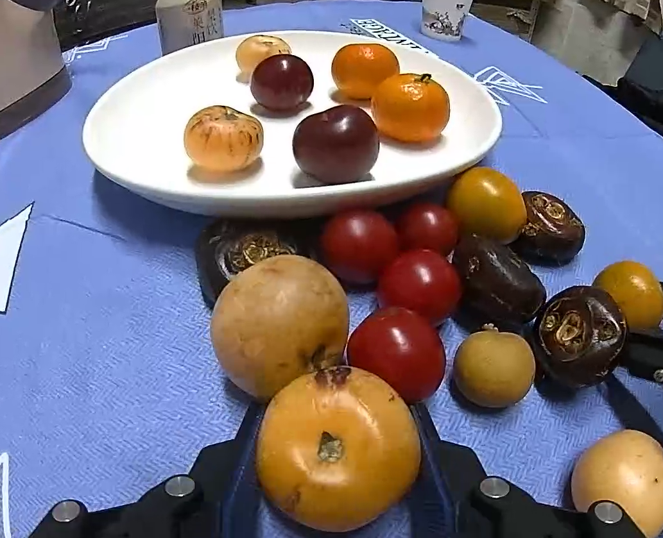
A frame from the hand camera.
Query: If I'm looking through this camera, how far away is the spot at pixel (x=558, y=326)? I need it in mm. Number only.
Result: 122
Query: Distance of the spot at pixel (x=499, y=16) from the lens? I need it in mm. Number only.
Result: 1233
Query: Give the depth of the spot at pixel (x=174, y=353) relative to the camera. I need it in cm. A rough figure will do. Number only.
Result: 14
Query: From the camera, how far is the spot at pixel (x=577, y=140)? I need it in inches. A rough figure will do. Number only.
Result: 11
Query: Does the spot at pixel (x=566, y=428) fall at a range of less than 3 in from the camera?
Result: no
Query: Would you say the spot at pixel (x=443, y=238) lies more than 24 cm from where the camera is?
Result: no
